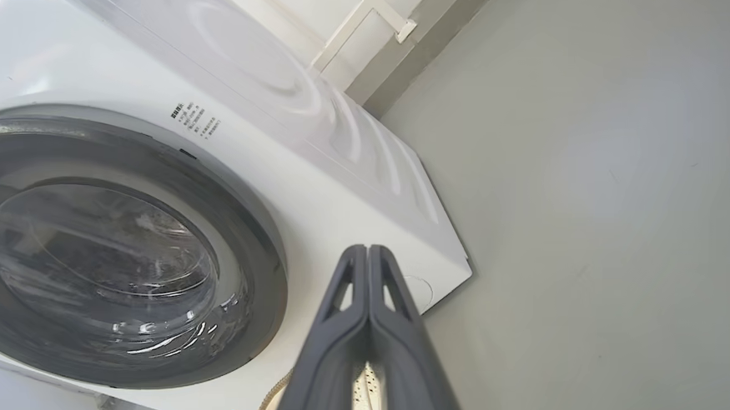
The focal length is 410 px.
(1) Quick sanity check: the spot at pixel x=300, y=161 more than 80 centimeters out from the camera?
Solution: no
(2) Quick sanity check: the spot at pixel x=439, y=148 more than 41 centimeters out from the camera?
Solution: yes
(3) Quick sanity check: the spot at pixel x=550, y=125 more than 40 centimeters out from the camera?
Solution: yes
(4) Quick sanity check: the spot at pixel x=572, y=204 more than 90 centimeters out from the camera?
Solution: no
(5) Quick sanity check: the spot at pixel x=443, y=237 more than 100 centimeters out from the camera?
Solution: no
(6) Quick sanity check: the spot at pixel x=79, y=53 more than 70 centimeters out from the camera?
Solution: no
